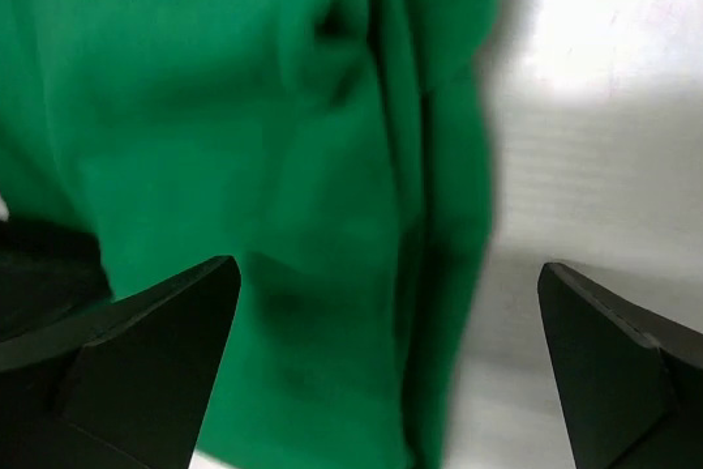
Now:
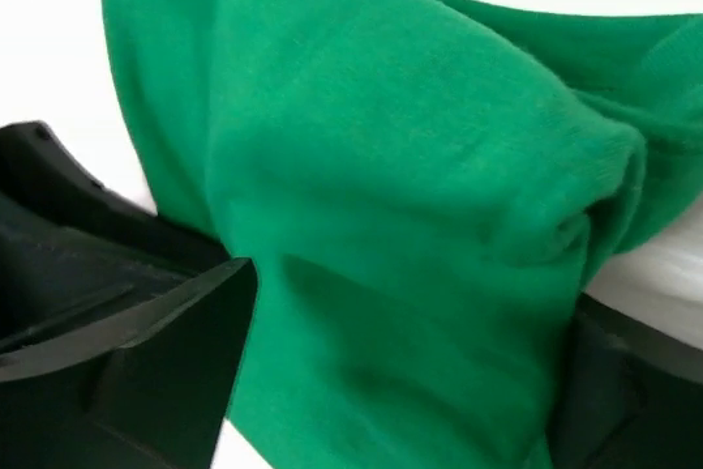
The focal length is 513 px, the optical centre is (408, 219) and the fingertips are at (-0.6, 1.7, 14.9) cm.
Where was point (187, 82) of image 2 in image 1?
[15, 55]
